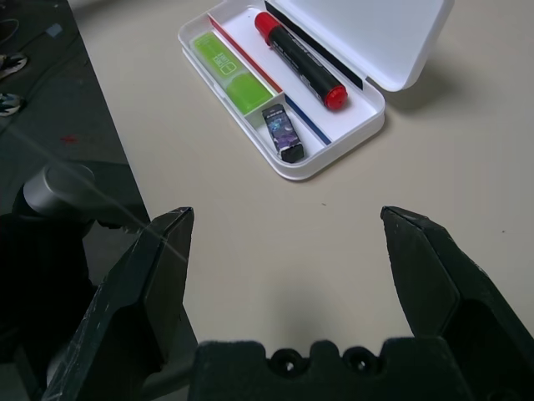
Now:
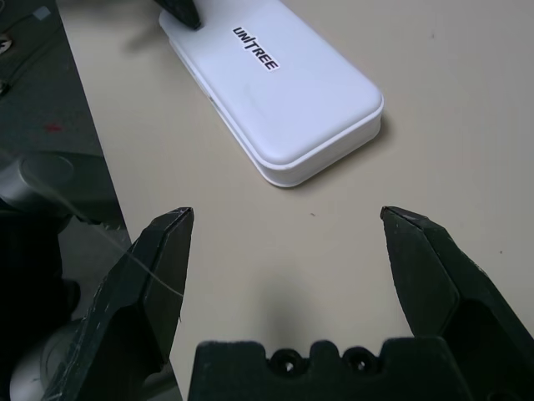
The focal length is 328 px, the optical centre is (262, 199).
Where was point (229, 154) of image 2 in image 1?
[243, 153]
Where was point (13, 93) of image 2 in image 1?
[30, 109]
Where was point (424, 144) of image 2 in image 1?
[425, 135]
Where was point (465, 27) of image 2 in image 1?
[463, 23]
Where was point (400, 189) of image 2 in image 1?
[404, 178]
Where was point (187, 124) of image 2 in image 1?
[202, 127]
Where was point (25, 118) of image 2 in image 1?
[42, 131]
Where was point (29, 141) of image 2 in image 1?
[47, 153]
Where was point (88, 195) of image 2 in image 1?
[108, 200]
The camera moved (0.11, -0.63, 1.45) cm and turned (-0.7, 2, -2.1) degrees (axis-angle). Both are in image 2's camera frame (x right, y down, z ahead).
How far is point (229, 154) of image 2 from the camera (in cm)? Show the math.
Same point in image 1: (243, 153)
Lens distortion: small
Corrected for the turn = (243, 153) rotated by (0.7, -2, 2.1) degrees = (233, 148)
Disparity in y = 148 - 154 = -6 px, too small to triangulate
Estimated depth ≈ 21.1 cm
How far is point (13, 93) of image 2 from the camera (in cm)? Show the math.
Same point in image 1: (30, 109)
Lens distortion: small
Corrected for the turn = (30, 109) rotated by (0.7, -2, 2.1) degrees = (15, 93)
Disparity in x = 15 - 13 = 2 px, too small to triangulate
Estimated depth ≈ 156.5 cm
